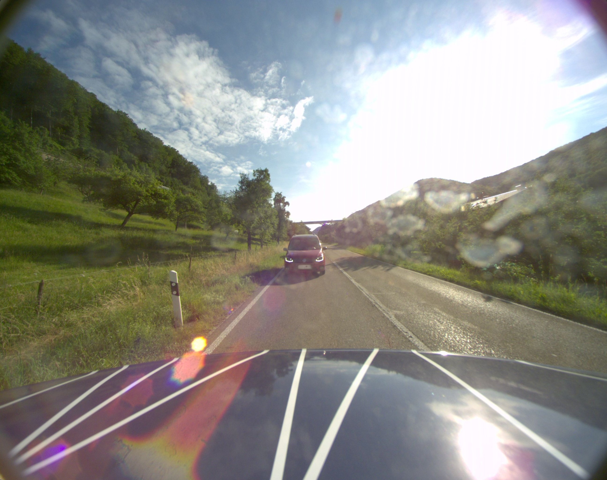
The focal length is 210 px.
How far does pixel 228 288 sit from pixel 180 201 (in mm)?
21695

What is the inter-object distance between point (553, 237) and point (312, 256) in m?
9.40

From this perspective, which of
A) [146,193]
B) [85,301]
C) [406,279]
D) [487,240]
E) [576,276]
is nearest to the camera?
[85,301]

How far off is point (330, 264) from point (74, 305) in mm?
11146

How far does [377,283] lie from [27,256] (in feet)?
52.5

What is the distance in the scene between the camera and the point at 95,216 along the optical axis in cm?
2532

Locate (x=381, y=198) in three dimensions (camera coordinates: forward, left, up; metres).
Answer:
(21.58, -7.77, 4.39)

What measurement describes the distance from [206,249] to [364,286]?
1744 cm

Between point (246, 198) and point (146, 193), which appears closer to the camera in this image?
point (246, 198)

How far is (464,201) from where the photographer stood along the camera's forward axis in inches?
1126

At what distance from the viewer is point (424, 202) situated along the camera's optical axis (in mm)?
19086

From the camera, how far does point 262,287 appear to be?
7661 mm

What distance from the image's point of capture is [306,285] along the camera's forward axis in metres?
7.66

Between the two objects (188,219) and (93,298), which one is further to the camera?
(188,219)

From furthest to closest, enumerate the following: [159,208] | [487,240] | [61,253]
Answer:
[159,208]
[61,253]
[487,240]

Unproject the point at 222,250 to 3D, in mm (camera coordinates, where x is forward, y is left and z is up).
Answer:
(21921, 8444, -795)

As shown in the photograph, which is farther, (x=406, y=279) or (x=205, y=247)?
(x=205, y=247)

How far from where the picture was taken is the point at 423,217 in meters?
18.0

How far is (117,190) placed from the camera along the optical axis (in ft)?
66.2

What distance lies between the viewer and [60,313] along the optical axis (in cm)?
487

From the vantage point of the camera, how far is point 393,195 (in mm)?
19270

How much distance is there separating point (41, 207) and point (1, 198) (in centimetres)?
236

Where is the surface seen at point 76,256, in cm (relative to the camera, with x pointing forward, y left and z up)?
(1201, 1285, -79)
